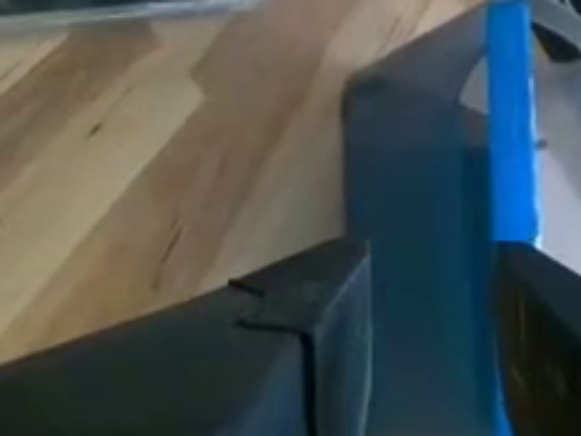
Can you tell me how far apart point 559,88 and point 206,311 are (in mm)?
323

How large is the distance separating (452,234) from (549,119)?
5.08 inches

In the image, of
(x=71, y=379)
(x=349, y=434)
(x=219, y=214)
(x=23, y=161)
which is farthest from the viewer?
(x=219, y=214)

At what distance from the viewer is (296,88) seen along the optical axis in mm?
303

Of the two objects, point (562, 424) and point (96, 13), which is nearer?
point (562, 424)

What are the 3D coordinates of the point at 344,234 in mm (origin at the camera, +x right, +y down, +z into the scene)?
(21, 6, 309)

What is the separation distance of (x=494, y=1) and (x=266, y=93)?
0.089m

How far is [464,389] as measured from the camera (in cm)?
25.8

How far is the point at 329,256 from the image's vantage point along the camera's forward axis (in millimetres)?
99

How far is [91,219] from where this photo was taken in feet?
0.771

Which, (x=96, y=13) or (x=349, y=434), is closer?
(x=349, y=434)

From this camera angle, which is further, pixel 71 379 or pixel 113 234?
pixel 113 234

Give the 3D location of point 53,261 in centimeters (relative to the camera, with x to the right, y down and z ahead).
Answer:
(-6.2, 1.1, 22.5)

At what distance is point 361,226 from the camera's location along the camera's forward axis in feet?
0.995

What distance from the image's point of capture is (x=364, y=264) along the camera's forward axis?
10.0cm

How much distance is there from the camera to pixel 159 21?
0.262 meters

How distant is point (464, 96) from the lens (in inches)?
10.60

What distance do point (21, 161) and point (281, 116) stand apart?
0.102m

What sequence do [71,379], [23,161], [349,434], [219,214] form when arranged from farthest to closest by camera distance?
[219,214]
[23,161]
[349,434]
[71,379]

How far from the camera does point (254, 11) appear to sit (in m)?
0.293

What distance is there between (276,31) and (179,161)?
7.2 centimetres

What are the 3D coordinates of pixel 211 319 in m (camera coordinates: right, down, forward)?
(-0.007, 0.009, 0.073)
